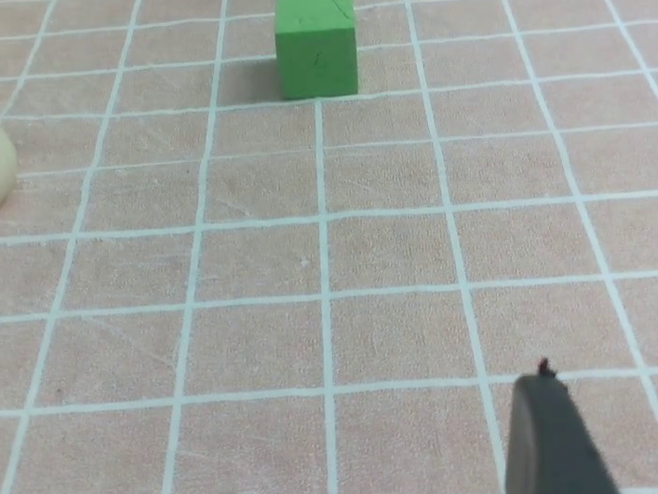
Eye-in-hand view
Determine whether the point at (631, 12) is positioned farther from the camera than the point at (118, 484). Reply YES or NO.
YES
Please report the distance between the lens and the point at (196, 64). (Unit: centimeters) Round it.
Roughly 41 centimetres
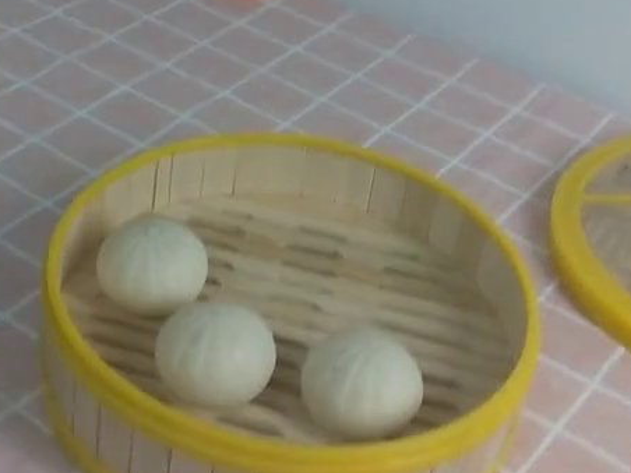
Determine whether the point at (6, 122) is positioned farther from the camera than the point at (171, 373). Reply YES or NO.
YES
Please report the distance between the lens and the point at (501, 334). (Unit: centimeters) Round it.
Roughly 58 centimetres
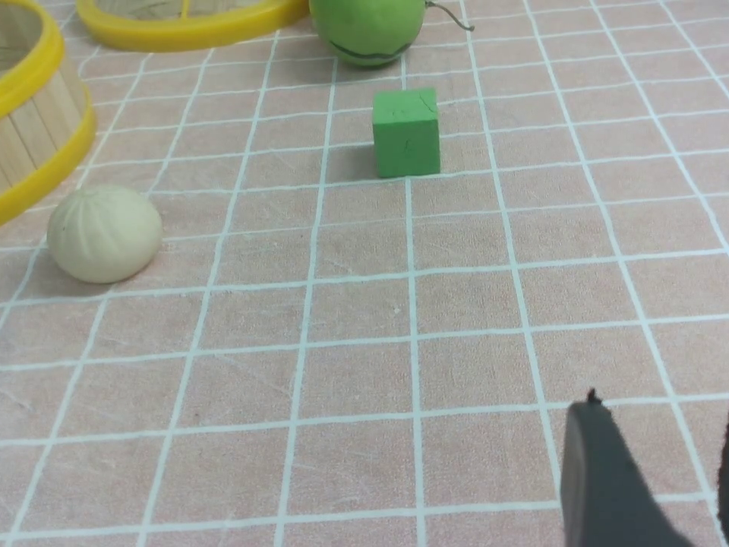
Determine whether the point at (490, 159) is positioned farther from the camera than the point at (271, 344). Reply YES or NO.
YES
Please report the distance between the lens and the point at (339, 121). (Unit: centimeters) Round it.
Roughly 43 centimetres
